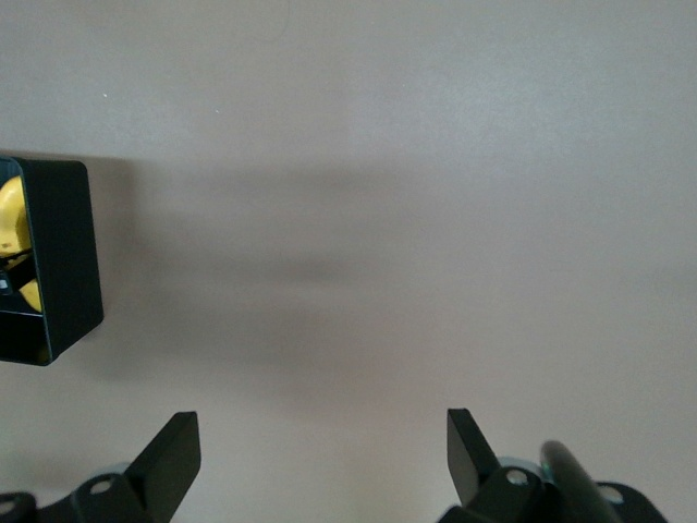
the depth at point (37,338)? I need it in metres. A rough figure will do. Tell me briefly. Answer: From where the picture was taken, point (37,338) is about 0.55 m away.
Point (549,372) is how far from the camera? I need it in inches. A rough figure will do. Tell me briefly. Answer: The range from the camera to point (549,372) is 20 in.
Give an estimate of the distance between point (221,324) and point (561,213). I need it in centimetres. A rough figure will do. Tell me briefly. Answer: The Euclidean distance from point (221,324) to point (561,213) measures 44 cm.
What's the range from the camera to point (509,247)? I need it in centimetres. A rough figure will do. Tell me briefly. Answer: In camera coordinates, point (509,247) has a depth of 48 cm.
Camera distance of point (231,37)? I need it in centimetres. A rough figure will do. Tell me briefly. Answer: Seen from the camera, point (231,37) lies at a depth of 47 cm.
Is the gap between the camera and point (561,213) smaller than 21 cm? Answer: no
